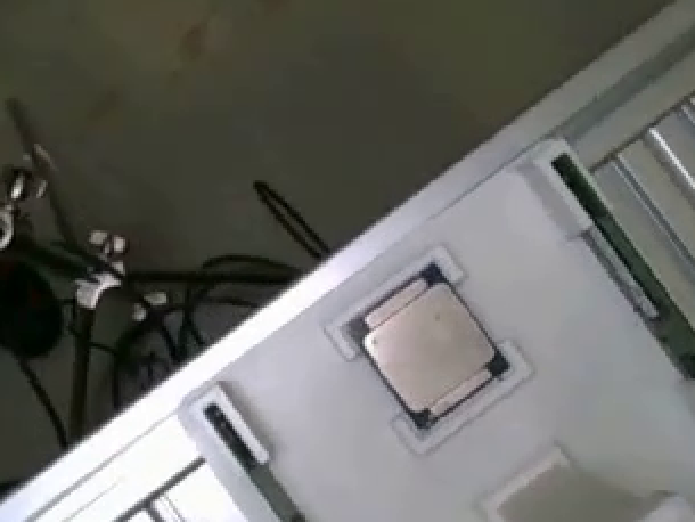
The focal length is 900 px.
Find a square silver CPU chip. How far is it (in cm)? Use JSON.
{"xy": [424, 343], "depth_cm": 35.4}
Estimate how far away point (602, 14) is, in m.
1.253
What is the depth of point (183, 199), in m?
1.242
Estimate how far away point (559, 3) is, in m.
1.256
